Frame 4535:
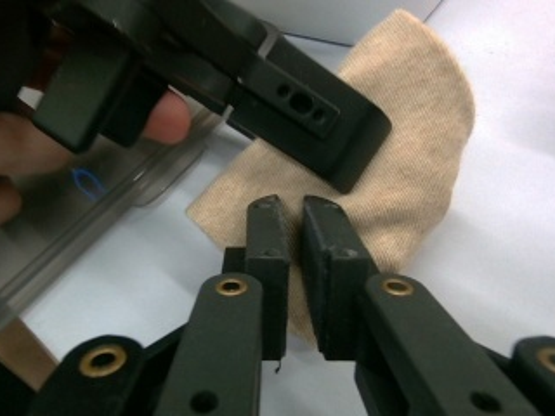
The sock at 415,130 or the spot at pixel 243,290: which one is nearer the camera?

the spot at pixel 243,290

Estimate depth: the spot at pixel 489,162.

around 0.147 meters

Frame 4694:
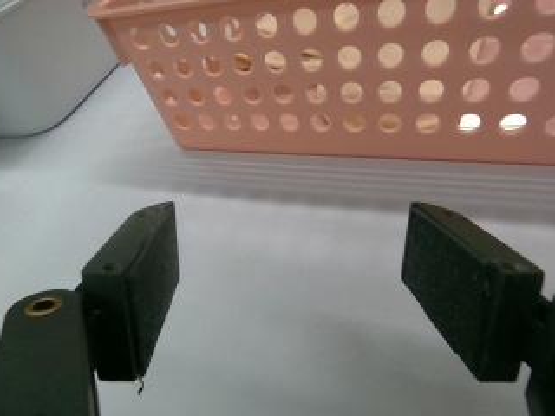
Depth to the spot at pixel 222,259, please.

around 0.160 meters

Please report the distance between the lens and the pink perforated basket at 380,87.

around 0.149 meters

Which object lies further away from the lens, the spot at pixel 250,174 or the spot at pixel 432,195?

the spot at pixel 250,174

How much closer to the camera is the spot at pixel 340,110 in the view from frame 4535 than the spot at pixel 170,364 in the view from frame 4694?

0.050 meters

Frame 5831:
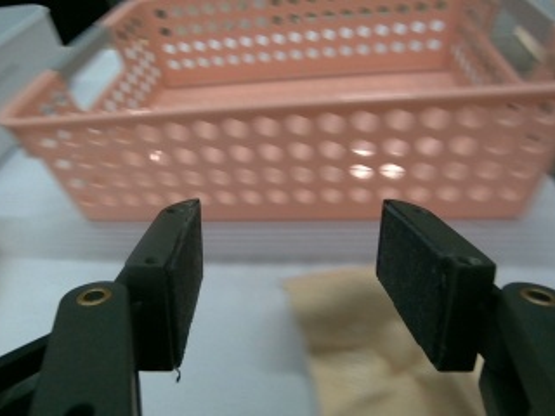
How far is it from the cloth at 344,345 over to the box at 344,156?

around 0.088 meters

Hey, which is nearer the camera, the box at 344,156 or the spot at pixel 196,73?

the box at 344,156

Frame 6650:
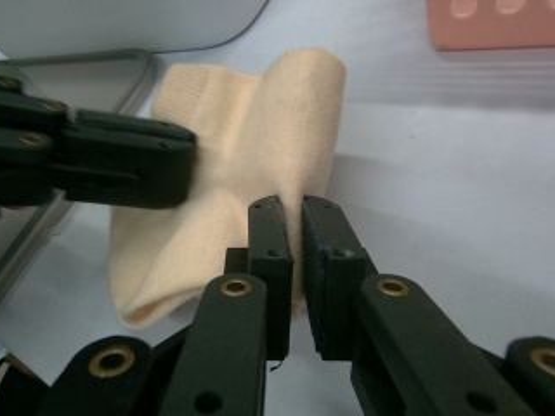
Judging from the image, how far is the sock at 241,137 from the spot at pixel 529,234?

around 0.090 meters

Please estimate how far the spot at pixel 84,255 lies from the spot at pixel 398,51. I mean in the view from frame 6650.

around 0.177 meters

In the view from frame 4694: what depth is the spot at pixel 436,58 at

around 0.134 meters

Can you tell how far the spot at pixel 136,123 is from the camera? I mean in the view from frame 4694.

around 0.249 meters

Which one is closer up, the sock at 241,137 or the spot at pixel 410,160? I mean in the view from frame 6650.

the sock at 241,137

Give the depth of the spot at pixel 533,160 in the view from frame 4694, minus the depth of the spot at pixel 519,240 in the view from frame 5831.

-0.048 meters

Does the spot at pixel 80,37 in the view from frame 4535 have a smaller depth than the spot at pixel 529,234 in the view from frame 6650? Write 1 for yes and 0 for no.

1

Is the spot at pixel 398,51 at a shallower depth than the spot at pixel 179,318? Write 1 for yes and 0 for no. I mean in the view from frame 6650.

0

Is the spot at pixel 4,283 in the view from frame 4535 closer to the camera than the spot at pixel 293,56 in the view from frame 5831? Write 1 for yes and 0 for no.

1

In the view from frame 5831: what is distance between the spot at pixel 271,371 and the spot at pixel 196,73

around 0.300 meters

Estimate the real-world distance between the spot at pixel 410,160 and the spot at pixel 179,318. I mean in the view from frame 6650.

around 0.101 meters

